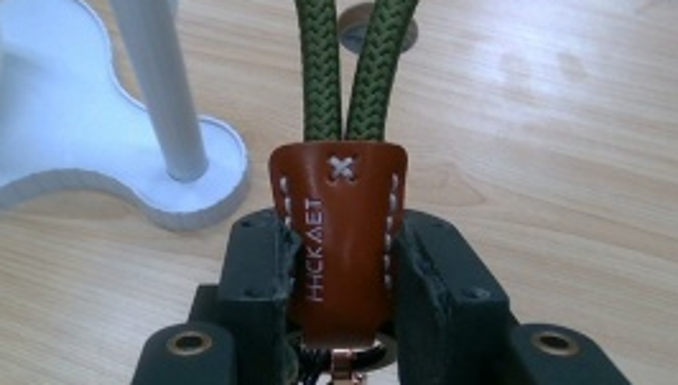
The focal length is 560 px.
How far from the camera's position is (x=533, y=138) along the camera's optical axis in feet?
0.989

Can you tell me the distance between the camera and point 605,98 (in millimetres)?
320

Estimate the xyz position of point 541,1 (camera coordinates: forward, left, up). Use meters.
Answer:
(0.363, -0.125, 0.118)

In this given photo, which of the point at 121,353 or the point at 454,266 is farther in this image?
the point at 121,353

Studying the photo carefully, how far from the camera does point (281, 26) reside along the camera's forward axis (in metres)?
0.341

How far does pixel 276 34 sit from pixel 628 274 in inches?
8.98

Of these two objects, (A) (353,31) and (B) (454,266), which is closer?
(B) (454,266)

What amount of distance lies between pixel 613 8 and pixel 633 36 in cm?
2.5

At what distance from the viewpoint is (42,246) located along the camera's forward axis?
25.1cm

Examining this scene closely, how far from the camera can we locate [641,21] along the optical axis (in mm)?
356

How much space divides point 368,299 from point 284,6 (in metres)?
0.294

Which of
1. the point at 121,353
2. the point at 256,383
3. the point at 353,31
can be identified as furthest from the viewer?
the point at 353,31

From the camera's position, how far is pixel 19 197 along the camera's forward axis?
26.1 cm

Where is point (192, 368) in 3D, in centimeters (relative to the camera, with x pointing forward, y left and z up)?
(6.3, 1.7, -2.1)

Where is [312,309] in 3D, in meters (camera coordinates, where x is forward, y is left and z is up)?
(0.091, 0.005, -0.019)

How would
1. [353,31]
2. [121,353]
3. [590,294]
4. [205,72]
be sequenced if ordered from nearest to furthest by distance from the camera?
1. [121,353]
2. [590,294]
3. [205,72]
4. [353,31]

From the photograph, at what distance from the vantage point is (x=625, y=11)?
14.19 inches

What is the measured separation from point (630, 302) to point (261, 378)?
227 millimetres

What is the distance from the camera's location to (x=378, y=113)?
0.094 metres

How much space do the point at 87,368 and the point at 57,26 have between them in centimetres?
20.4

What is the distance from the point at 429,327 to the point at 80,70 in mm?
281

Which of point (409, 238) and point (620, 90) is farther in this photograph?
point (620, 90)

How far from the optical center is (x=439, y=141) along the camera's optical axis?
29.7 cm
